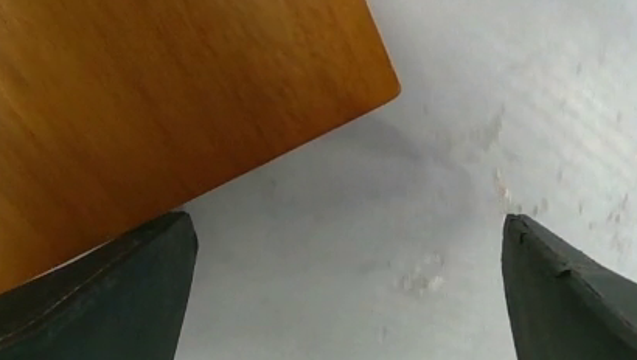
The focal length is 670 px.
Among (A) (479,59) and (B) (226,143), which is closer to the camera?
(B) (226,143)

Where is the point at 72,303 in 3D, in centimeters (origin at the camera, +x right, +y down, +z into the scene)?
(-3.3, 1.7, 9.5)

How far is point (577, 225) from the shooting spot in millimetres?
178

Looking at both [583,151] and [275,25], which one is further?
[583,151]

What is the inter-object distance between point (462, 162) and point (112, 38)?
0.09 meters

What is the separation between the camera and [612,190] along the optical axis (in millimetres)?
175

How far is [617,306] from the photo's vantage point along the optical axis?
0.289ft

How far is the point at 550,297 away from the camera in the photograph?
0.11 metres

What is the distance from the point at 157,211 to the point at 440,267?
2.99 inches

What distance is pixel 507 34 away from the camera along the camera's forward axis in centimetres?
15.2

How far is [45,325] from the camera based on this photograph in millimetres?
87

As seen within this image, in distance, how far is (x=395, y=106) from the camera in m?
0.15

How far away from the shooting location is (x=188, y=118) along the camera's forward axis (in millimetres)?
128

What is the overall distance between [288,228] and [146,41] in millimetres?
59

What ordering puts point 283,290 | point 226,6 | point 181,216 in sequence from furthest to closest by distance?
point 283,290, point 181,216, point 226,6

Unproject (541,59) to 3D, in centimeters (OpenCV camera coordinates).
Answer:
(5.4, -2.9, 15.6)

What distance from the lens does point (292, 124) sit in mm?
134

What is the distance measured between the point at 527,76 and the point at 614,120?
0.03 metres

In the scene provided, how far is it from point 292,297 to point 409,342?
3.6 centimetres

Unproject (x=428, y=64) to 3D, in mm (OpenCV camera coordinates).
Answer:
(25, -26, 151)

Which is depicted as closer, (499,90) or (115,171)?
(115,171)

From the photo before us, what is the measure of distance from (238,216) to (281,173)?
0.047ft

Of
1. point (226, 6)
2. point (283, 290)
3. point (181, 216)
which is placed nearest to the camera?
point (226, 6)
